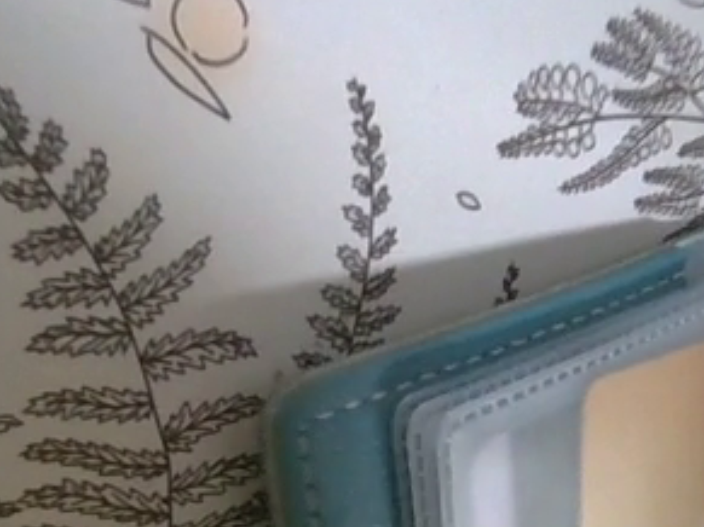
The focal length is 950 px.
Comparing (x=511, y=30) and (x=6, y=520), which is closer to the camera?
(x=6, y=520)

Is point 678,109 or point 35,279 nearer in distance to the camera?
point 35,279

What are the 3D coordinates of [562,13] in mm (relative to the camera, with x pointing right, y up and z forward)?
(22, 27, 106)

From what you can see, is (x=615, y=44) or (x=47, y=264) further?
(x=615, y=44)

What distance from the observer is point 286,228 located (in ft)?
0.296

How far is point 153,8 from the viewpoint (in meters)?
0.081

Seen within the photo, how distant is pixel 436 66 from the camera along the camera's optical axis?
0.098 m

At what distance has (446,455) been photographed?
0.090m

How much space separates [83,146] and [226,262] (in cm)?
1.7

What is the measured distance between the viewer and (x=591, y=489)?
10.1cm

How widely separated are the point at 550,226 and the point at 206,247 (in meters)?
0.042

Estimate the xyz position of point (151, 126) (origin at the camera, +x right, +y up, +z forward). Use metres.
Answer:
(-0.017, 0.012, 0.082)

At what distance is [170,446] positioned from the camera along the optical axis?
86mm

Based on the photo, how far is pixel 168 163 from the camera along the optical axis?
0.083 meters

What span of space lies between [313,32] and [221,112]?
0.039 ft

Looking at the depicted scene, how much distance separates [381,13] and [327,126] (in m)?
0.012

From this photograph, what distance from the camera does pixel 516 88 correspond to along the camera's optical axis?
4.07 inches
